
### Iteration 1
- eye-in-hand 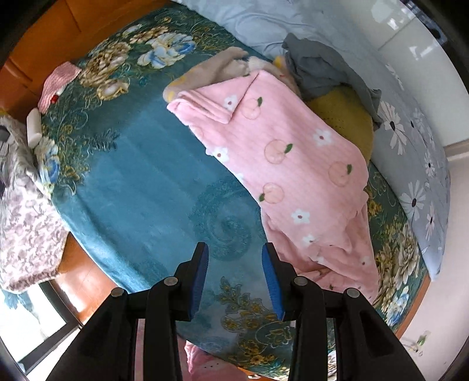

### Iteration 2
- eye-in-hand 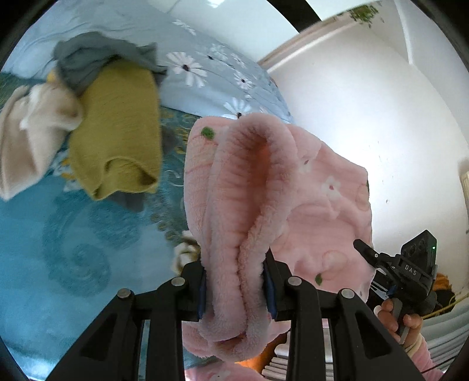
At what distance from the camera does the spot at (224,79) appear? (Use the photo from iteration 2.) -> 78.4 cm.
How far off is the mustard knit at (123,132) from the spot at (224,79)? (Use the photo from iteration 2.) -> 73.0 cm.
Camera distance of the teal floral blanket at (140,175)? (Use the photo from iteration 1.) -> 35.1 cm.
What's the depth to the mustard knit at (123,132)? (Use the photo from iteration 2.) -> 27.4 cm.
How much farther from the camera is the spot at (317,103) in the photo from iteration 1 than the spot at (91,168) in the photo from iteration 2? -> 5.6 cm.
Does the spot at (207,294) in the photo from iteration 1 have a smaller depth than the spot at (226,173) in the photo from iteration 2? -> No.
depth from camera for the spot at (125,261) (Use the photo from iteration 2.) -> 30.3 cm.
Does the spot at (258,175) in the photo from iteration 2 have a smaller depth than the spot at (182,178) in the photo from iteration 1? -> Yes.
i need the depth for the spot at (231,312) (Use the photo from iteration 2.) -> 8.9 cm.
